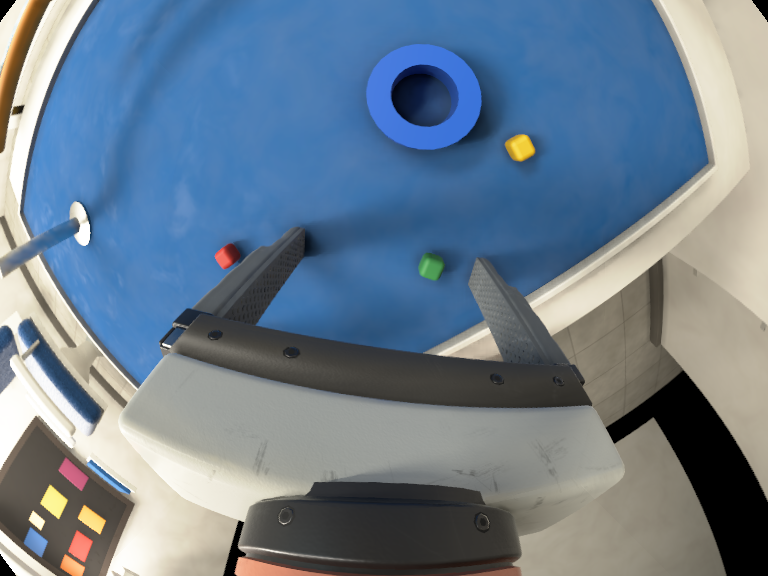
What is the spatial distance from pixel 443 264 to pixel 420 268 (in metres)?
0.017

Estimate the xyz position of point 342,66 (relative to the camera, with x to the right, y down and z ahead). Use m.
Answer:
(-0.027, -0.145, 0.143)

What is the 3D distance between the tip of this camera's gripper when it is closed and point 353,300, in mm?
48

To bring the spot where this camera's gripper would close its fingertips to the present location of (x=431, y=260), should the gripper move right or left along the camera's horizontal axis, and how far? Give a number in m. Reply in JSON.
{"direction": "right", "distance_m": 0.029}

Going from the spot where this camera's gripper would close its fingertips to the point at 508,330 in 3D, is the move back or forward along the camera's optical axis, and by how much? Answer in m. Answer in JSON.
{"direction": "back", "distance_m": 0.069}

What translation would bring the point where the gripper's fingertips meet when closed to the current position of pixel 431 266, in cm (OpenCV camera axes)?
(2.9, 0.9, -1.4)

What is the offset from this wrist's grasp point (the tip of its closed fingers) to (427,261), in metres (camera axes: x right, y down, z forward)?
(0.026, 0.005, -0.015)

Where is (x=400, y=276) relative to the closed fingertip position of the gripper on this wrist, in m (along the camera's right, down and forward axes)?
(0.008, 0.015, 0.008)

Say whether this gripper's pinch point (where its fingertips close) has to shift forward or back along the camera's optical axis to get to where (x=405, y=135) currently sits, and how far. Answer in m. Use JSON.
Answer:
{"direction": "back", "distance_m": 0.060}

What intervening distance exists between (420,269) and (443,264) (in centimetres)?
1.7

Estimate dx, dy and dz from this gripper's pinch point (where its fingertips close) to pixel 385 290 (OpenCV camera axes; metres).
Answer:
(-0.003, 0.025, 0.014)

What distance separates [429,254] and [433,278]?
0.017 m

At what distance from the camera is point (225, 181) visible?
181 mm

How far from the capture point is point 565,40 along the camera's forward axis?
0.388 ft

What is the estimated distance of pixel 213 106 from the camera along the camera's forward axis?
0.152 meters

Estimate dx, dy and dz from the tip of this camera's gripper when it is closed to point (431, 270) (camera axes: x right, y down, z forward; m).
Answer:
(0.029, 0.011, -0.013)

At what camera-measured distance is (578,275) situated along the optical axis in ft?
0.648

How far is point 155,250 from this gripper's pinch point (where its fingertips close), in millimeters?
226

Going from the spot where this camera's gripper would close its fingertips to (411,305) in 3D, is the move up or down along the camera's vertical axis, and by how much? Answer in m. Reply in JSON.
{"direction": "down", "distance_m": 0.038}

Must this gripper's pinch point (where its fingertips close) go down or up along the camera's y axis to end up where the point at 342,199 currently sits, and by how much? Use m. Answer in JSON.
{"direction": "up", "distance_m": 0.038}
